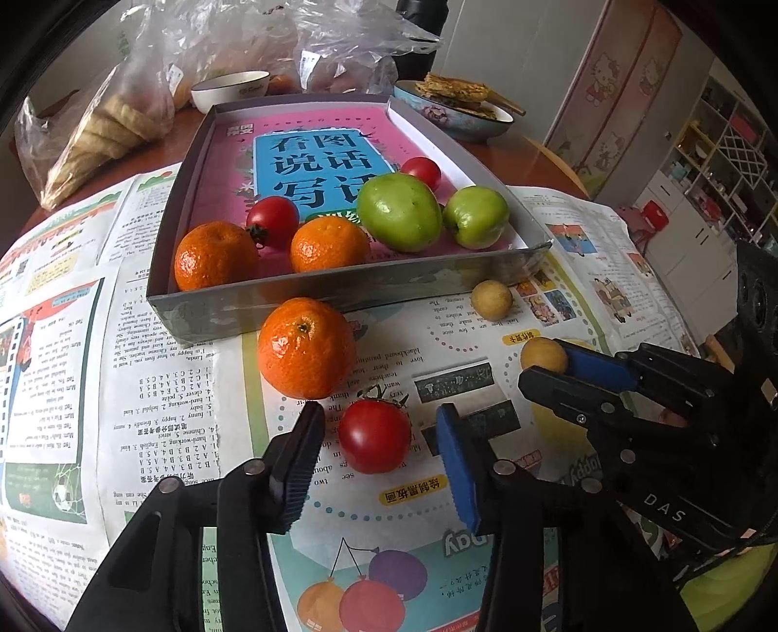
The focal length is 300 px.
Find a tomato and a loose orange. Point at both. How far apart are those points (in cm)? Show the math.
Tomato: at (375, 435), depth ≈ 10.3 cm
Loose orange: at (306, 348), depth ≈ 10.3 cm
Offset across the image ≈ 4.0 cm
Depth offset = 10.3 − 10.3 = 0.0 cm
Straight-line distance = √(offset across the image² + depth offset²) = √(4.0² + 0.0²) = 4.0 cm
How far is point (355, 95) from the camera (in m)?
0.29
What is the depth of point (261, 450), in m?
0.11
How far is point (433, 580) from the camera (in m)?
0.09
